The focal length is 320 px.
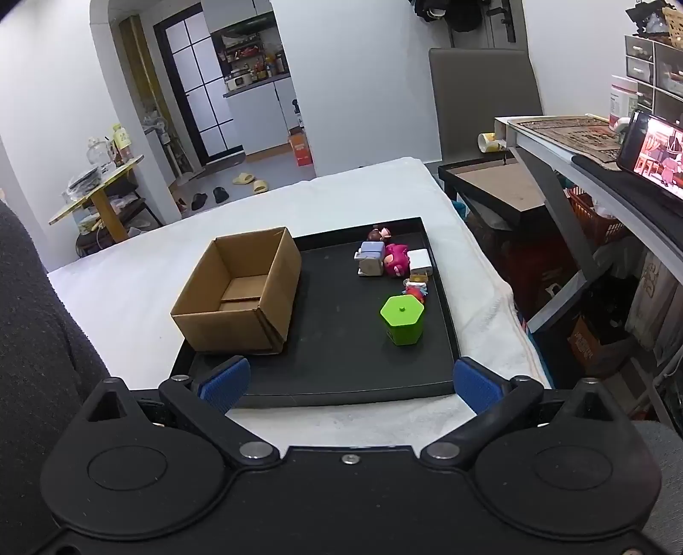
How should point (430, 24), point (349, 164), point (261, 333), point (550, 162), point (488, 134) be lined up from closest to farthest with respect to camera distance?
point (550, 162) → point (261, 333) → point (488, 134) → point (430, 24) → point (349, 164)

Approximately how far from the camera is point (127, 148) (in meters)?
1.07

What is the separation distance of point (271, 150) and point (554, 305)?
9.273 ft

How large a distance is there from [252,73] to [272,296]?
3.00 metres

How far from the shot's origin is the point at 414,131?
1697 millimetres

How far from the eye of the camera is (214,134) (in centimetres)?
308.6

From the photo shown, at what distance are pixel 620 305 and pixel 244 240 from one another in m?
0.83

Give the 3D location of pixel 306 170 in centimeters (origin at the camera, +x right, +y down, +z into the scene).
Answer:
(-33.5, -86.4, 230.4)

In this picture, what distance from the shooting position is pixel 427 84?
59.03 inches

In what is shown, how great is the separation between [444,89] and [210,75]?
9.950 feet

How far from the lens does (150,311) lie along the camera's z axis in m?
0.61

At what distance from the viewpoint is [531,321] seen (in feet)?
2.40

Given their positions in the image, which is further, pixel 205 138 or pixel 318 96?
pixel 205 138

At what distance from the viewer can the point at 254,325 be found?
1.295ft

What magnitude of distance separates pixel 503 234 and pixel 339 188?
44.2cm

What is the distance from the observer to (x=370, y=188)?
788 millimetres

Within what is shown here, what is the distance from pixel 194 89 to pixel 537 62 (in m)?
3.37

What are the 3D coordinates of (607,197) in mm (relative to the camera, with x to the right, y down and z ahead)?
(240, -81, 217)

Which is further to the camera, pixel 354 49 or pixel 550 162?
pixel 354 49

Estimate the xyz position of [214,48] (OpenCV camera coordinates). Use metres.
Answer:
(-1.432, -2.474, 2.447)

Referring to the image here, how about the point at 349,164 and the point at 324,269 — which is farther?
the point at 349,164

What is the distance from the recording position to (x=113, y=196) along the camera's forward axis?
1593mm

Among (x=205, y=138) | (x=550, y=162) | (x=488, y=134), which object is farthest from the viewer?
(x=205, y=138)
